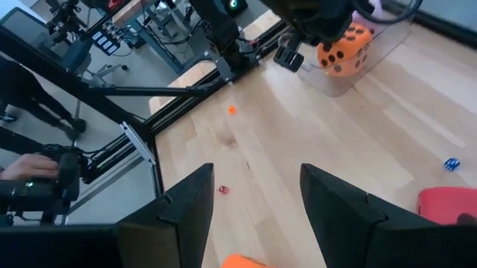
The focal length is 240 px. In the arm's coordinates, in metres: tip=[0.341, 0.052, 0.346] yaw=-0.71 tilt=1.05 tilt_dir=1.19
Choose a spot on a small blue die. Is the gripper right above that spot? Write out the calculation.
Small blue die: pixel (452, 163)
Going straight down, the gripper lands at: (358, 262)
Error right in the picture: about 0.168 m
Error up in the picture: about 0.125 m
Picture right, in the arm's axes = (cos(yaw), sin(yaw)) = (cos(-0.71), sin(-0.71)) = (0.758, -0.652)
Picture up, in the arm's axes = (-sin(yaw), cos(yaw)) = (0.652, 0.758)
Move = error right * picture right + error up * picture up = 0.168 * (0.758, -0.652) + 0.125 * (0.652, 0.758) = (0.209, -0.015) m
New position = tip + move = (0.341, 0.052) + (0.209, -0.015) = (0.550, 0.037) m
Distance to move = sqrt(0.209^2 + (-0.015)^2) = 0.210 m
Lined up (within 0.02 m)? 0.210 >= 0.02, so no
